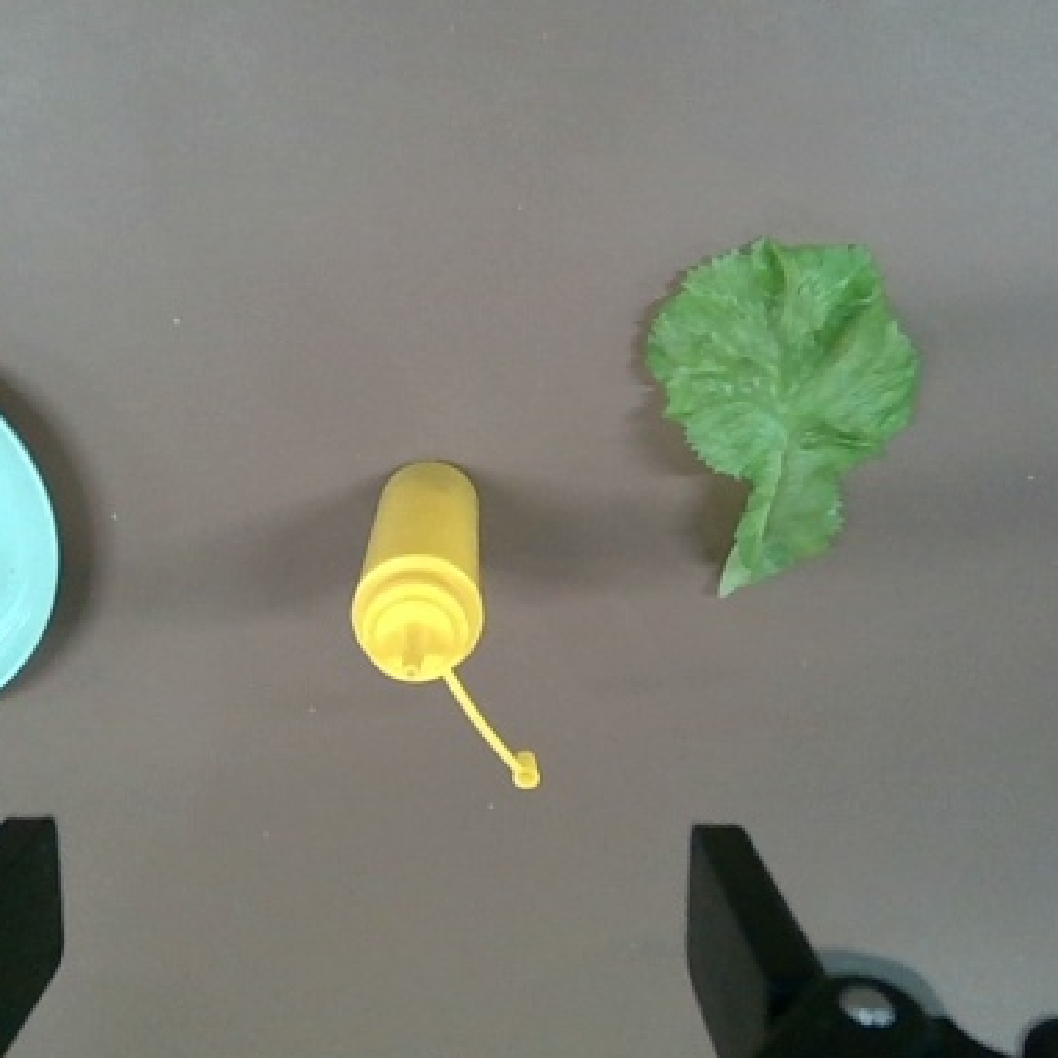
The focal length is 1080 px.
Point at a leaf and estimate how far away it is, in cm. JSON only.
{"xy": [776, 350], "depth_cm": 48.4}
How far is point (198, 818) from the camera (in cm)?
56.8
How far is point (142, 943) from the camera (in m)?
0.59
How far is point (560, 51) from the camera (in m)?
0.46
